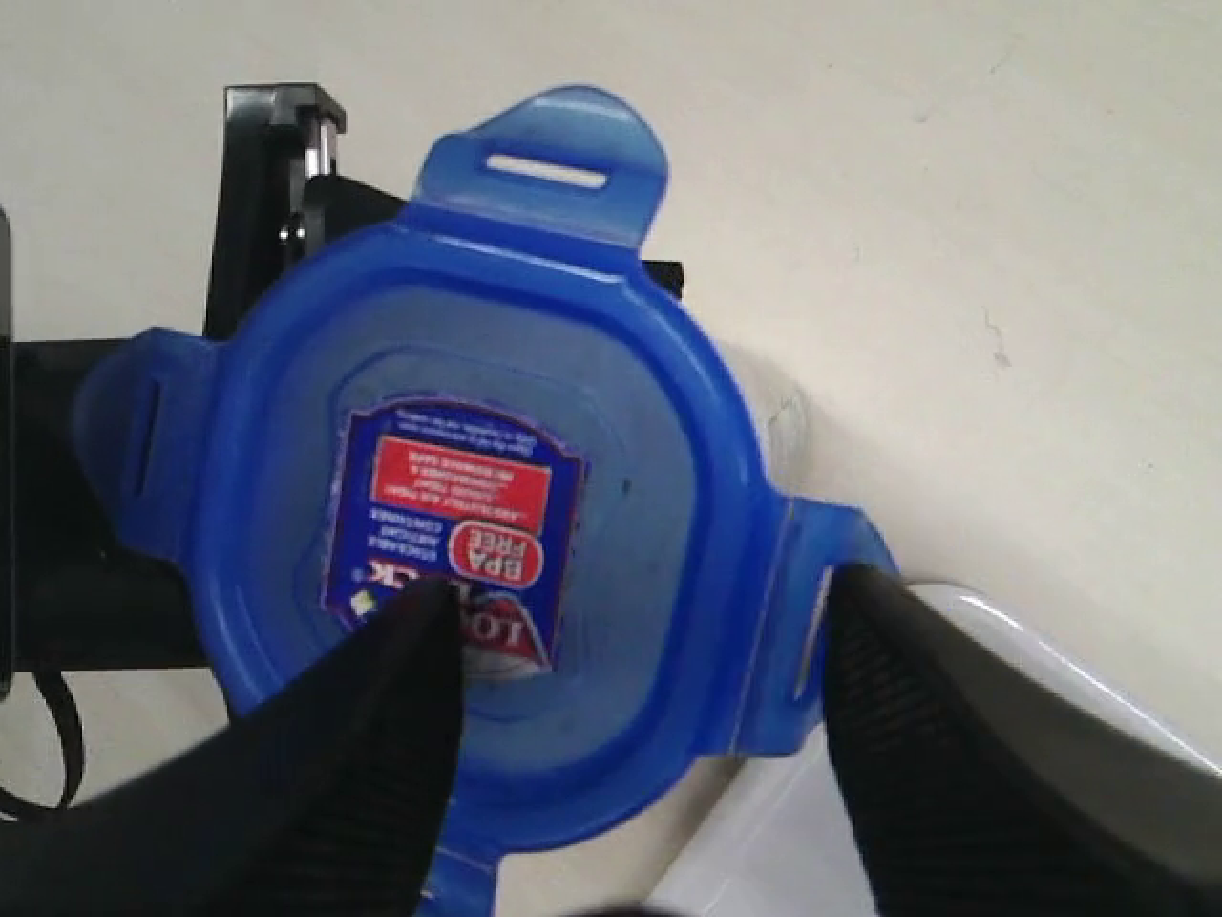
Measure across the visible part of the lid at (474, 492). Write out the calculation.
Actual span ≈ 8.1 cm
Opposite edges: (336, 243), (647, 803)
Span in pixels = √((647 - 336)² + (803 - 243)²) = 641 px
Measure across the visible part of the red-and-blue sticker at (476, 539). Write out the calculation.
Actual span ≈ 3.2 cm
Opposite edges: (335, 517), (567, 554)
Span in pixels = √((567 - 335)² + (554 - 517)²) = 235 px
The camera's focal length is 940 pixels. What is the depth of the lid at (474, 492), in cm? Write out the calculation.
Distance = focal length · actual span / span in pixels = 940 · 8.1 / 641 = 11.9 cm
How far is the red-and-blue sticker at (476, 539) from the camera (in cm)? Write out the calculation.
Distance = focal length · actual span / span in pixels = 940 · 3.2 / 235 = 12.8 cm
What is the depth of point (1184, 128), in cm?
26.4
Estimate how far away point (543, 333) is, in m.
0.12
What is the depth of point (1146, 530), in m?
0.26
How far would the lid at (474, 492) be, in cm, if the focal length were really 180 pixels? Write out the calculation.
Distance = focal length · actual span / span in pixels = 180 · 8.1 / 641 = 2.3 cm
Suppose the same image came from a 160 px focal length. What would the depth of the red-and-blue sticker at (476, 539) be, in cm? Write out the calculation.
Distance = focal length · actual span / span in pixels = 160 · 3.2 / 235 = 2.2 cm
